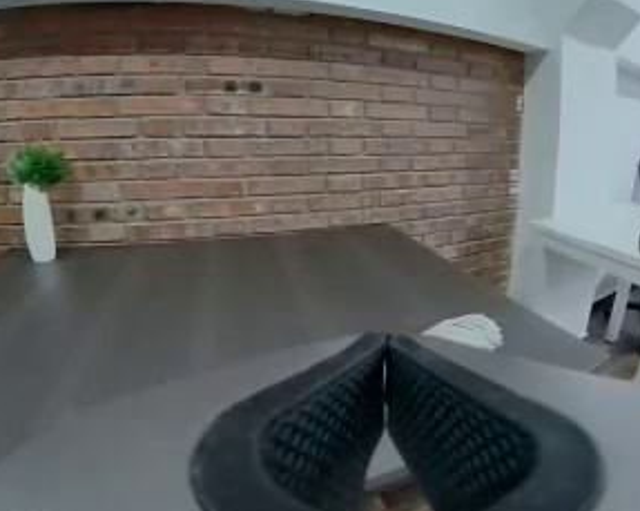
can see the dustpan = False.
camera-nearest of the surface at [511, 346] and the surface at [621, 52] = surface at [511, 346]
